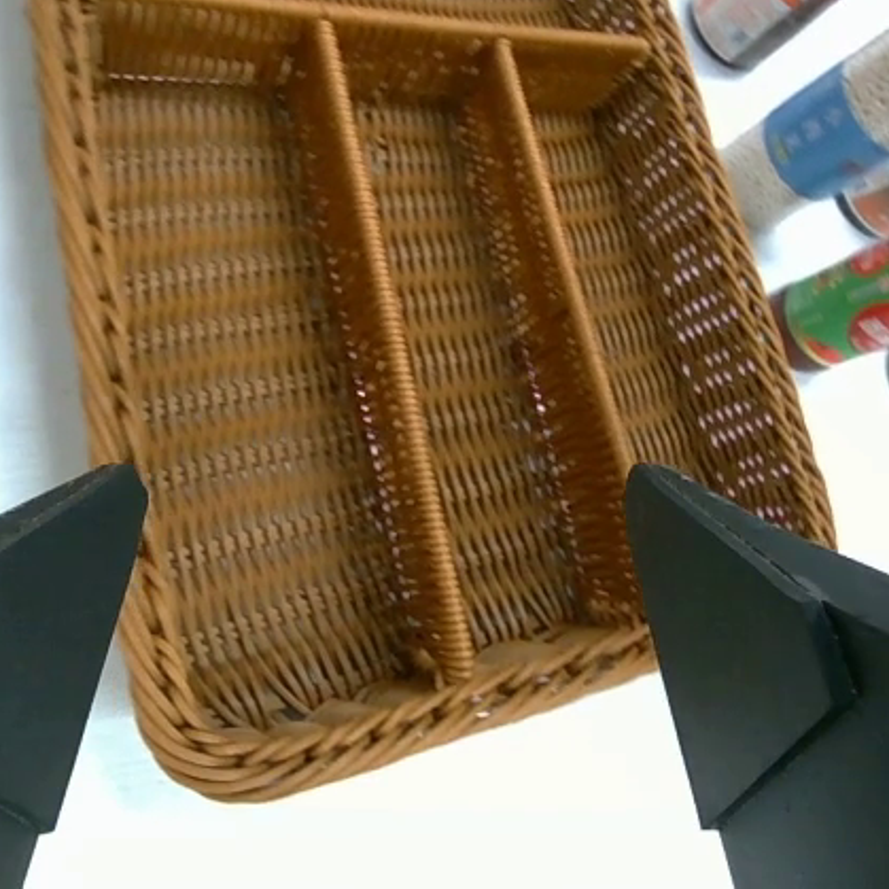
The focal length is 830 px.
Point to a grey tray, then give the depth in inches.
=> I can't see the grey tray here.
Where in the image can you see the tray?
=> (83, 295)
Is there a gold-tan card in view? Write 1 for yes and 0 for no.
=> 0
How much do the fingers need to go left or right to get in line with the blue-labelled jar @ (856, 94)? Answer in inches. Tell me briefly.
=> Looks like 8.8 inches to the right.
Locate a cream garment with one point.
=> The camera can't see the cream garment from here.
